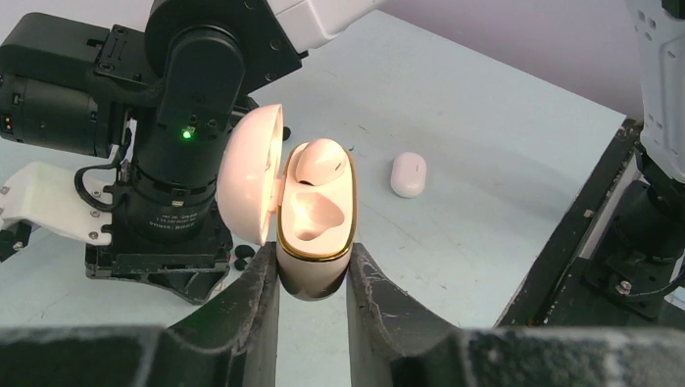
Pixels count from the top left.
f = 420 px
Query: Give an estimate of the distance between the spot at column 337, row 361 and the spot at column 448, row 140. (Unit: centimetres)
Result: 34.1 centimetres.
Query: I want to know how far the spot at column 106, row 130 is from the camera. (Unit: centimetres)
Result: 22.7 centimetres.
Query: what is the distance from camera to the spot at column 17, row 286 minus the distance to the spot at column 352, row 264
(Unit: centimetres)
Result: 25.0 centimetres.
Query: I need to know which is nearer the camera, the spot at column 448, row 140 or the spot at column 341, row 169.
Result: The spot at column 341, row 169.
Query: Estimate the distance from the camera to the spot at column 337, row 361. (Unit: centimetres)
Result: 35.9 centimetres.
Query: the depth at the spot at column 646, row 294 (centimetres)?
Result: 42.3 centimetres.
